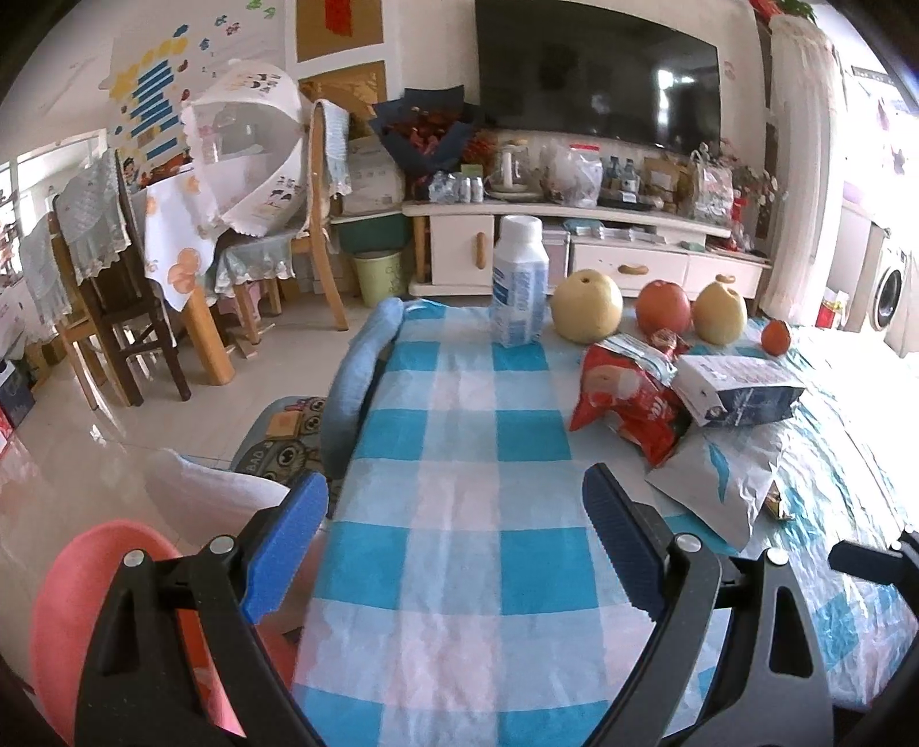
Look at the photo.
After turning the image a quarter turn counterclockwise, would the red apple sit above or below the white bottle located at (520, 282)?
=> above
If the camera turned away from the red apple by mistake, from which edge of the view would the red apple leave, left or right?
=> right
